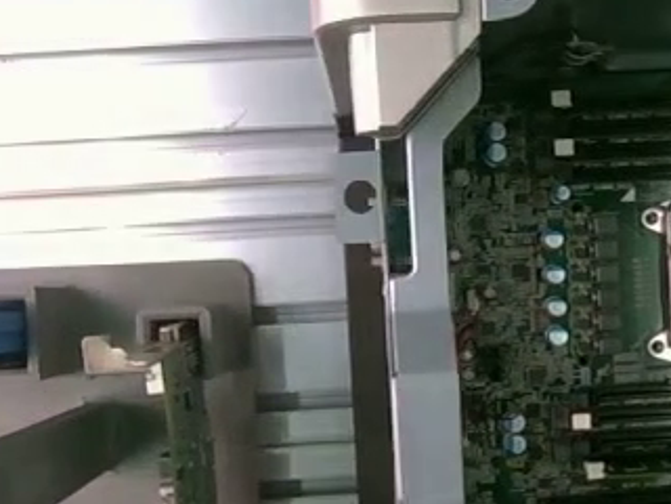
Prompt: In this image, which is closer: the point at (80, 59) or the gpu located at (183, 473)?
Response: The gpu located at (183, 473) is the nearer one.

Prompt: Is it more than 200 millimetres from the camera to the point at (514, 316)?
Response: yes

Prompt: Estimate the distance between the camera and the point at (55, 452). [millimetres]
Response: I'd say 303 millimetres.

Prompt: Measure the straight-line distance from the point at (189, 339) to the gpu located at (183, 473). [millimetres]
Response: Straight line: 54 millimetres.

